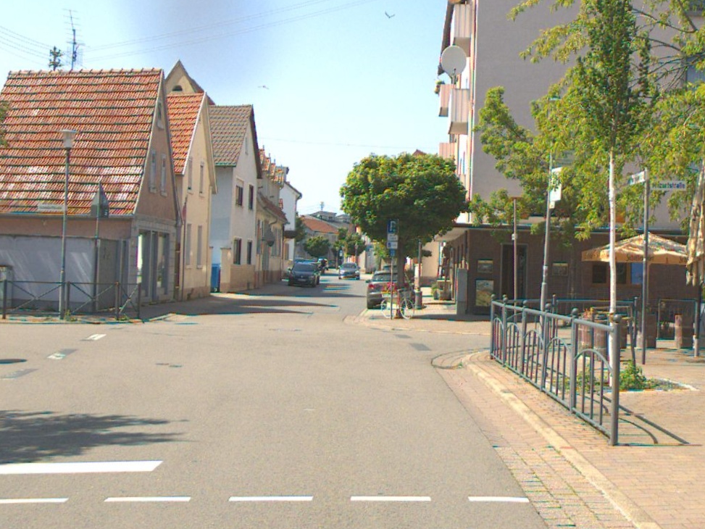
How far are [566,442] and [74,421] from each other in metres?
5.02

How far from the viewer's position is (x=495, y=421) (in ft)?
38.1

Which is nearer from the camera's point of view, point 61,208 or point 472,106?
point 61,208

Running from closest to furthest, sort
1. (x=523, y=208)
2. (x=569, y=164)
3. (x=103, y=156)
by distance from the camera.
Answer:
(x=569, y=164) → (x=523, y=208) → (x=103, y=156)

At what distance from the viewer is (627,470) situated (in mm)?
8340

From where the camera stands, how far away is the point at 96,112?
130ft

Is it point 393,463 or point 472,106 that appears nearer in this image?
point 393,463

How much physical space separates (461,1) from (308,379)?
115 feet

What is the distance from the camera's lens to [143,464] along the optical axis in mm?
8898

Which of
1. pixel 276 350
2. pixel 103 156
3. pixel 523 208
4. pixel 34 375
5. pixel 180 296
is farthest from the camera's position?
pixel 180 296

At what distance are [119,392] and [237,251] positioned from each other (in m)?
45.2

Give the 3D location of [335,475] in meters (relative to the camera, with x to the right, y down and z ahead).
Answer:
(-0.11, 1.42, 8.29)

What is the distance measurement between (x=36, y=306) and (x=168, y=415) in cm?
2216

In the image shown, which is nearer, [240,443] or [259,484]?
[259,484]

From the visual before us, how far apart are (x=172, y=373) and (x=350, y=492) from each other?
976cm

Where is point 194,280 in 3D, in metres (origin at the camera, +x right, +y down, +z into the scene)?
(-6.30, 0.61, 47.06)

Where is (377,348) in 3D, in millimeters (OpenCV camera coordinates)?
(482, 1509, 22263)

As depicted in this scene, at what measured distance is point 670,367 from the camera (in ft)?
55.5

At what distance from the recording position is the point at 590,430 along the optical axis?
10379 millimetres

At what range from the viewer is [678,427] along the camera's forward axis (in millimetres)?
10457

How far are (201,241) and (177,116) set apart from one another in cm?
525

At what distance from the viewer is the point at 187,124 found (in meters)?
45.9

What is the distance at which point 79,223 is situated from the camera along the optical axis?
37.3m
